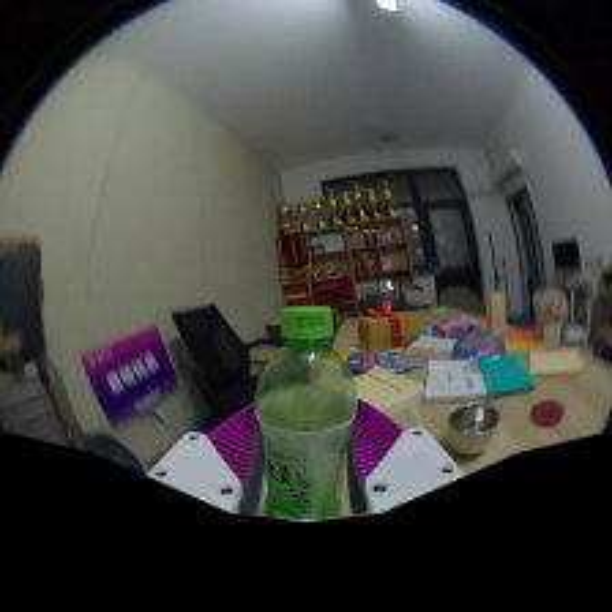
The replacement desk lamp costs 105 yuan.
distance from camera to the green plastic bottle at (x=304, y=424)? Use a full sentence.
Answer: The camera depth at the green plastic bottle at (x=304, y=424) is 0.09 meters.
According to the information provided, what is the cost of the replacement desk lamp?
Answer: The replacement desk lamp costs 105 yuan.
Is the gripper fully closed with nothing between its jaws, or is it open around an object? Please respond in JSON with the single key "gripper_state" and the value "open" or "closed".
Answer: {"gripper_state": "open"}
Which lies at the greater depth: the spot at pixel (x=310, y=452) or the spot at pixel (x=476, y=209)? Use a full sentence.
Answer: Of the spot at pixel (x=310, y=452) and the spot at pixel (x=476, y=209), the one sitting further away is the spot at pixel (x=476, y=209).
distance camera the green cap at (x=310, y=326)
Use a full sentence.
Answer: Seen from the camera, the green cap at (x=310, y=326) lies at a depth of 0.10 meters.
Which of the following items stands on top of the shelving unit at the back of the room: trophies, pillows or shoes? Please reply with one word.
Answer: Trophies
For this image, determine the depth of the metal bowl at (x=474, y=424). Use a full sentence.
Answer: The camera is separated from the metal bowl at (x=474, y=424) by 0.24 meters.
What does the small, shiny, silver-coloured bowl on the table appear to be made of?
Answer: Polished metal
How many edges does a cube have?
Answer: Twelve edges
